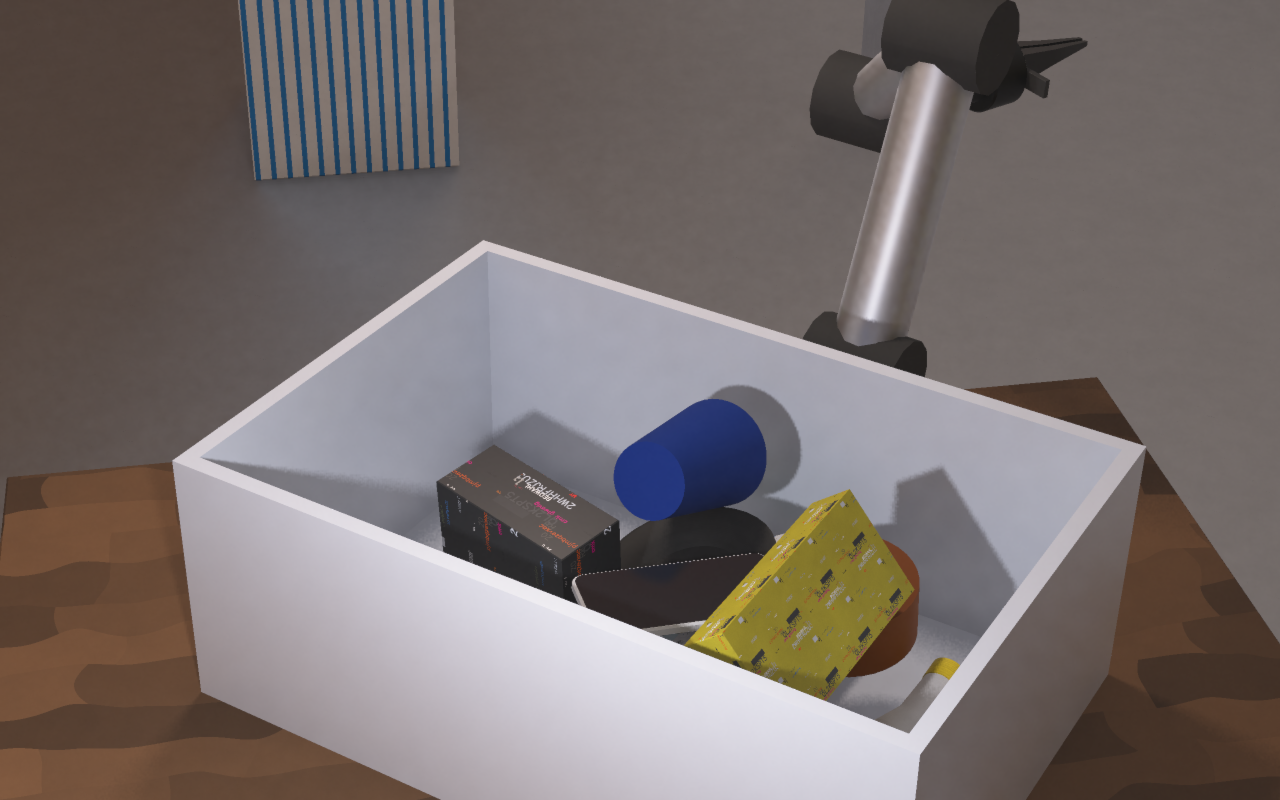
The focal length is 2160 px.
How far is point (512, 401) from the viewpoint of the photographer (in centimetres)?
192.5

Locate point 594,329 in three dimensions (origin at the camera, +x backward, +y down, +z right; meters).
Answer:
(-1.833, -0.060, -0.039)

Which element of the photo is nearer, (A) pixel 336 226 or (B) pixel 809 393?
(B) pixel 809 393

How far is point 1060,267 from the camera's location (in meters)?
3.651

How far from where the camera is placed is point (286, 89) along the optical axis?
3795 millimetres

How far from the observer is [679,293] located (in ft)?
11.681

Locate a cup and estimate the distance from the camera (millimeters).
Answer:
(692, 463), 1609 millimeters

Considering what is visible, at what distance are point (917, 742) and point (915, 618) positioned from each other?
0.929 ft

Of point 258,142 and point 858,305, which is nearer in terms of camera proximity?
point 858,305

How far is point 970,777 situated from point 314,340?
6.997 feet

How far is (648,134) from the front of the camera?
13.331 feet

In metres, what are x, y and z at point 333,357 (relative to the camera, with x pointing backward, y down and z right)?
(-1.706, -0.034, -0.242)

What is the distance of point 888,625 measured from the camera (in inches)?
62.22

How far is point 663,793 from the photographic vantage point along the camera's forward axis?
57.77 inches

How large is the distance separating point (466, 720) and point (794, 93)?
284.0 centimetres

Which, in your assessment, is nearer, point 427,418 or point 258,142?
point 427,418

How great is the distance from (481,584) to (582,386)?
0.432 m

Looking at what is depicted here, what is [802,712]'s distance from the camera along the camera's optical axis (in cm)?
136.2
